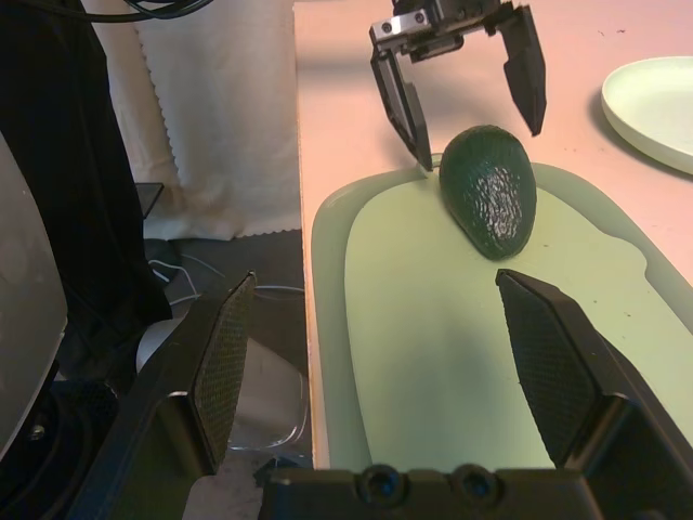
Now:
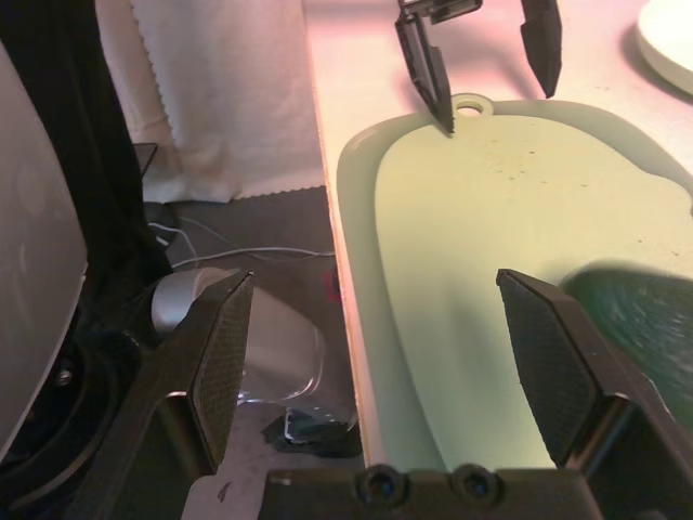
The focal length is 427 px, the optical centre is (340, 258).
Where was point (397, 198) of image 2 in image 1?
[367, 257]
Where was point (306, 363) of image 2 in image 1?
[291, 410]
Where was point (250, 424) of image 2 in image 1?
[241, 466]
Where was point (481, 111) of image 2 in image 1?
hidden
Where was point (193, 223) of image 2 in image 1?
[194, 260]
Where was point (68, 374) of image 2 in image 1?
[41, 429]
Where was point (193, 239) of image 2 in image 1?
[193, 277]
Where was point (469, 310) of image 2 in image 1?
[426, 370]
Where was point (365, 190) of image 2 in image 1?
[337, 248]
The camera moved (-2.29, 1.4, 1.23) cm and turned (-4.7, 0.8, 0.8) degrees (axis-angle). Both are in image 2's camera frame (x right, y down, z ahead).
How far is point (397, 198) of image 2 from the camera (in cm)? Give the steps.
Match in image 1: (367, 257)
Lens distortion: small
Without the rotation = (367, 257) rotated by (4.7, -0.8, -0.8) degrees = (361, 222)
Parallax in x = 361 - 397 = -36 px
Pixels from centre = 361 - 340 = 21 px
Depth = (focal length * move right - pixels from centre * move ahead) / parallax = (427 * (-2.29) - 21 * 1.23) / (-36) = (-977.83 - 25.83) / (-36) = -1003.66 / (-36) = 27.9 cm
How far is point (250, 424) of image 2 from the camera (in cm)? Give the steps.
Match in image 1: (241, 466)
Lens distortion: small
Without the rotation = (241, 466) rotated by (4.7, -0.8, -0.8) degrees = (241, 426)
Parallax in x = 241 - 250 = -9 px, too small to triangulate
Depth: about 92.2 cm
